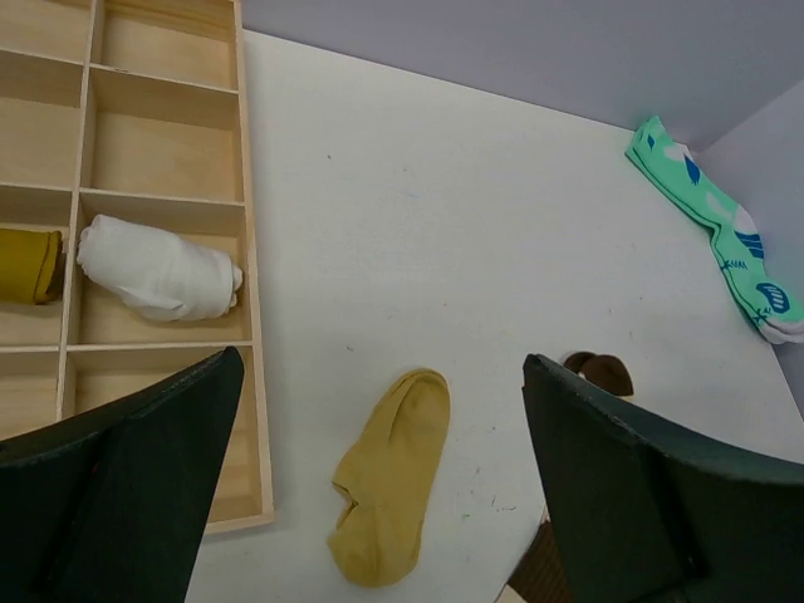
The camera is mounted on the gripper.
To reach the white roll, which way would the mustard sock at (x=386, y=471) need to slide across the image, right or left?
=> Left
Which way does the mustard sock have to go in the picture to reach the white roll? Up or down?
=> Up
